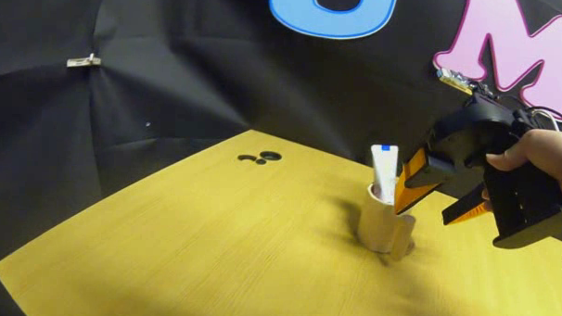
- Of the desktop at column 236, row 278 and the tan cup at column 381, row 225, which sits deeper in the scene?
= tan cup
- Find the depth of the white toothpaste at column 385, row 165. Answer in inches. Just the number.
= 17
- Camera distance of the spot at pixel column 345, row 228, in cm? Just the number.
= 47
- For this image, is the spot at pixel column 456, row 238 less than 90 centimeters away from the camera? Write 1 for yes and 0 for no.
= 1
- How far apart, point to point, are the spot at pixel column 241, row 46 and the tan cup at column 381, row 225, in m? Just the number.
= 0.59
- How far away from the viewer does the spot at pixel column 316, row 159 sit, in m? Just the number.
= 0.75
